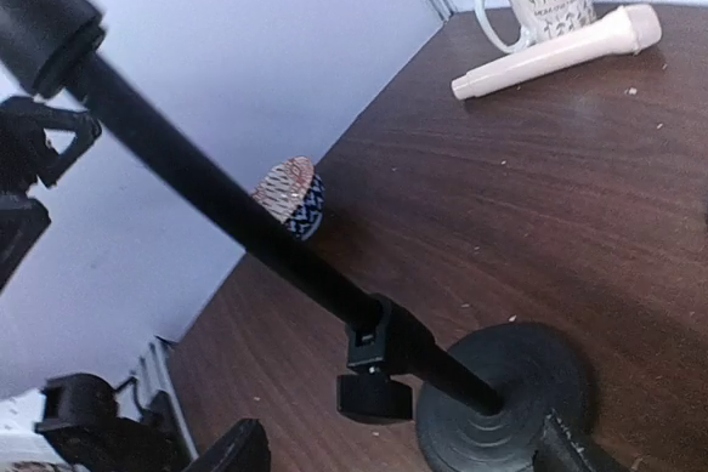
[request] Would the microphone at (629, 29) mostly fit inside a crop of the image's left half?
[reply] No.
[request] Would the stand at (490, 393) have to move rightward in the picture to reach its centre?
[reply] No.
[request] Drag the stand at (490, 393) horizontally toward the nearest side edge of the frame. Which of its sides is at the back, right or left?
[reply] Left.
